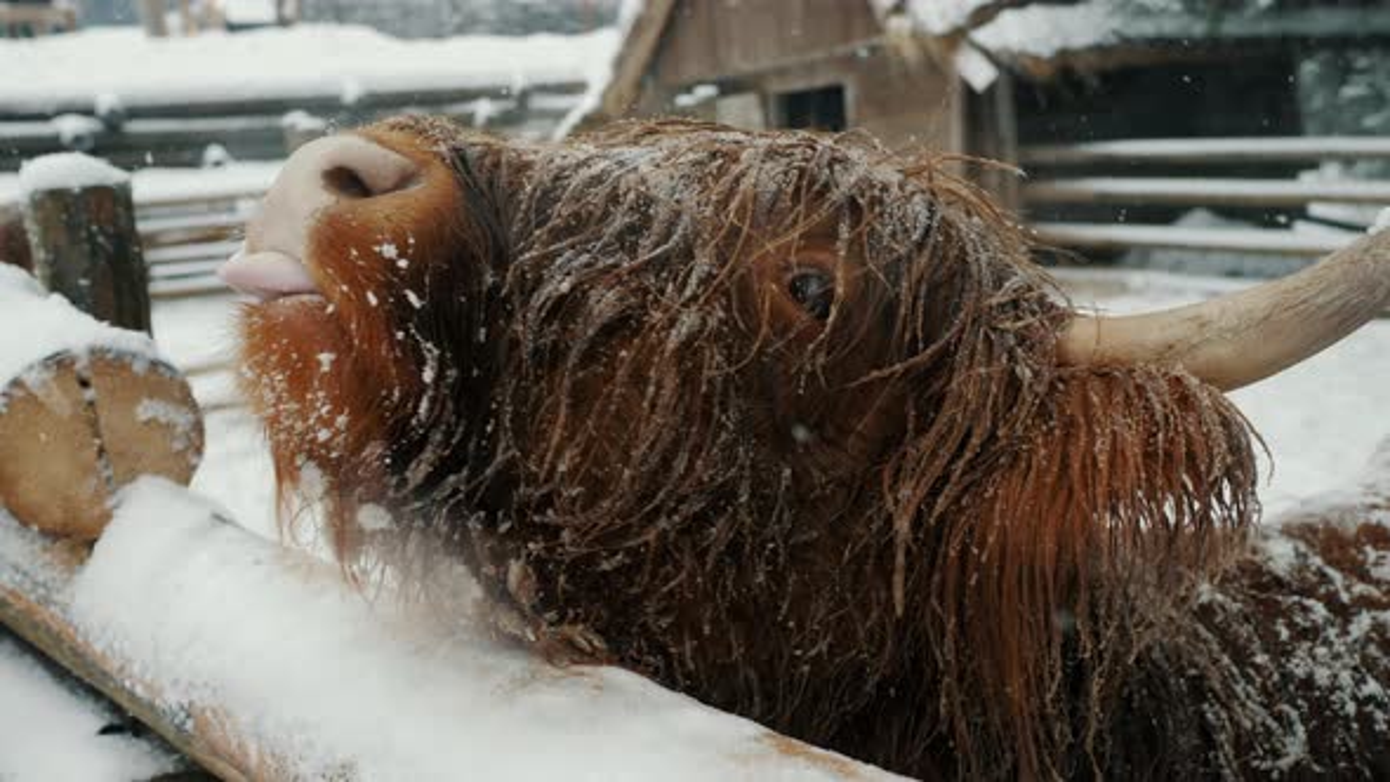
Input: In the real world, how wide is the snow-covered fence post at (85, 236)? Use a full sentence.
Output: To fit around the snow-covered fence post at (85, 236), the fingers should spread 0.5 ft.
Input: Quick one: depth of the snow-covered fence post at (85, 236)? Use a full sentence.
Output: In camera coordinates, the snow-covered fence post at (85, 236) has a depth of 7.7 ft.
